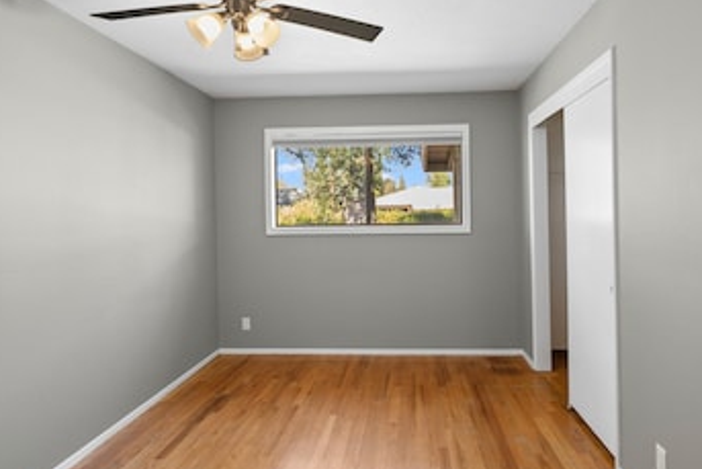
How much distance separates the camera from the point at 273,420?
10.2 ft

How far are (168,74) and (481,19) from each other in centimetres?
238

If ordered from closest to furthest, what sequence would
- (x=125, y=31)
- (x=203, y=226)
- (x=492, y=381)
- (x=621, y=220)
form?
1. (x=621, y=220)
2. (x=125, y=31)
3. (x=492, y=381)
4. (x=203, y=226)

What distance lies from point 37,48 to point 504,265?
366cm

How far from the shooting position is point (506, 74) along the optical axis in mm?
3684

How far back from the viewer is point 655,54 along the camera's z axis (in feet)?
5.99

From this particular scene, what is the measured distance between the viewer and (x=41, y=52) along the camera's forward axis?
2.44m

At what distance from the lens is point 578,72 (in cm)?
266

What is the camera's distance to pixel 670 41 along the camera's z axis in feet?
5.64

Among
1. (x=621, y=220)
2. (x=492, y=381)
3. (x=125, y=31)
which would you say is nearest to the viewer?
(x=621, y=220)

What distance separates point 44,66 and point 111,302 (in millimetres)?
1376

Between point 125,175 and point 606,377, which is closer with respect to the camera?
point 606,377

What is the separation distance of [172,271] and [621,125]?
320cm

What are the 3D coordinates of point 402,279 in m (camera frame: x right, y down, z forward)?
(0.49, 0.40, 4.37)

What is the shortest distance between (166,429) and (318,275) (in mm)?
1829

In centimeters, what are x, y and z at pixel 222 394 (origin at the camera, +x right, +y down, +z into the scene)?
(-92, 115, 361)

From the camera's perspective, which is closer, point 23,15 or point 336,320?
point 23,15

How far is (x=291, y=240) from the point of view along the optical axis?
4.50m

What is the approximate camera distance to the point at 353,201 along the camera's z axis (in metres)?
4.49

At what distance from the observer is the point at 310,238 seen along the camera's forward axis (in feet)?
14.7

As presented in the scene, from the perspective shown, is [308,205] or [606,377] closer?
[606,377]

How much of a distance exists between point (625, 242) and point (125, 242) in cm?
291

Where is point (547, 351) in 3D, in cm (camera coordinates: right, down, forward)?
(163, 95, 388)
